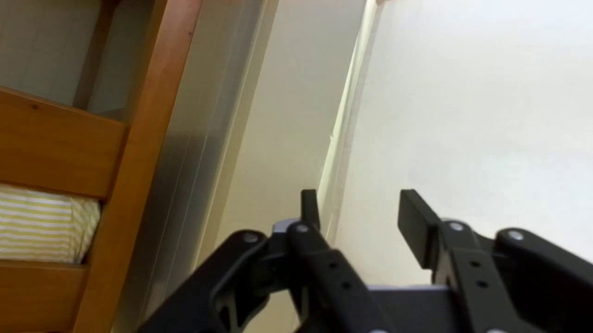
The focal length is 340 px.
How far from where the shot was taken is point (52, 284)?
0.379 m

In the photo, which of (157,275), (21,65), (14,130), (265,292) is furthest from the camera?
(21,65)

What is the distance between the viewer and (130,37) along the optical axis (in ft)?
4.785

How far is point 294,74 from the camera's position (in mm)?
354

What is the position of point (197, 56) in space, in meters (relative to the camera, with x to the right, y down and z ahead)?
(-0.199, -0.220, 0.667)

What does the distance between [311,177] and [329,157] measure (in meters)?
0.027

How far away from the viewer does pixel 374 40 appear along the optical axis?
0.936 ft

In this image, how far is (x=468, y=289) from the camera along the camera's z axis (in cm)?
8.6

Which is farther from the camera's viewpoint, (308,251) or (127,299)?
(127,299)

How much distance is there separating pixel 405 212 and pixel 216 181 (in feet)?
1.141

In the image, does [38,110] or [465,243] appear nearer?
[465,243]

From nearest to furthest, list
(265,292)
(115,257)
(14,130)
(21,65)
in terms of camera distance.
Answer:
(265,292), (14,130), (115,257), (21,65)

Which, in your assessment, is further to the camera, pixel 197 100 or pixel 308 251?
pixel 197 100

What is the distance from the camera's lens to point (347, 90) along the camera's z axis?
0.953 ft

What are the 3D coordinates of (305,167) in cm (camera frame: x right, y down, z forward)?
(0.6, -0.1, 30.5)

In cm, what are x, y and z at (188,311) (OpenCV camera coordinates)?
(-2.8, 3.6, 8.6)

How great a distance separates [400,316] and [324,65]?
27.6 centimetres

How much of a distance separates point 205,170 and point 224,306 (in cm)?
43.2

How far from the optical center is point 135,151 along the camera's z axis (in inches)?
16.00

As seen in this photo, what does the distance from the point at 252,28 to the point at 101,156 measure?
0.273 meters

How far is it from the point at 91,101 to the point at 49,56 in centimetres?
21.0

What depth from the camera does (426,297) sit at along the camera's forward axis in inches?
3.66

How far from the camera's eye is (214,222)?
0.445 meters
